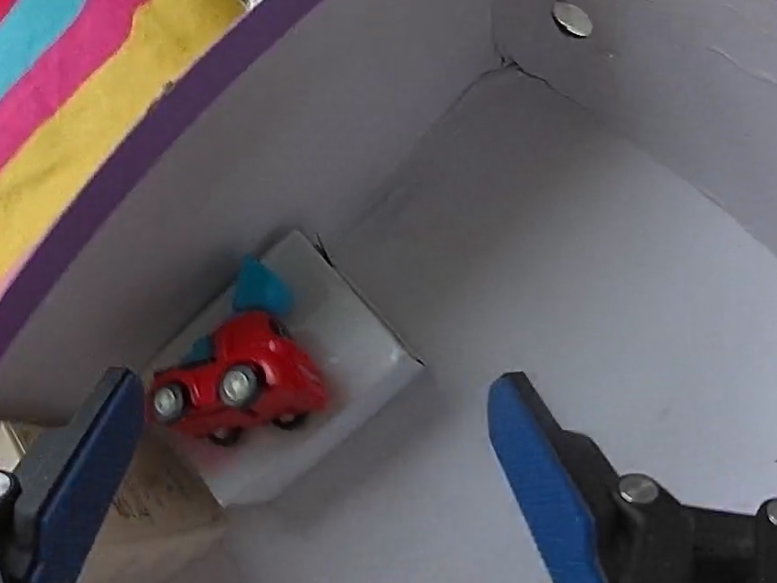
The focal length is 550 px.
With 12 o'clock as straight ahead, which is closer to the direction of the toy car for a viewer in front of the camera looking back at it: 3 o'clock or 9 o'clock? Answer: 3 o'clock
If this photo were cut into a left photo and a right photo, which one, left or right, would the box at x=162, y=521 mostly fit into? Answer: left
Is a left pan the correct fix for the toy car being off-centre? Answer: yes
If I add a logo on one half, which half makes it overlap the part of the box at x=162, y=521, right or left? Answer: left
